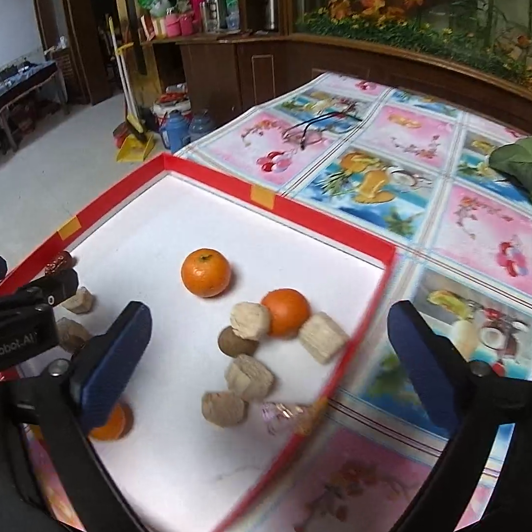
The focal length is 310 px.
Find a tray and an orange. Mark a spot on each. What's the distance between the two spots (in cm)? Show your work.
Tray: pixel (187, 475), depth ≈ 12.6 cm
Orange: pixel (204, 271), depth ≈ 20.2 cm
Offset across the image ≈ 11.5 cm
Depth offset = 20.2 - 12.6 = 7.6 cm
Total distance = √(offset across the image² + depth offset²) = √(11.5² + 7.6²) = 13.8 cm
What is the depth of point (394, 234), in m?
0.265
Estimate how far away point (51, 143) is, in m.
2.391
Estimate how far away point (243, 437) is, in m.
0.148
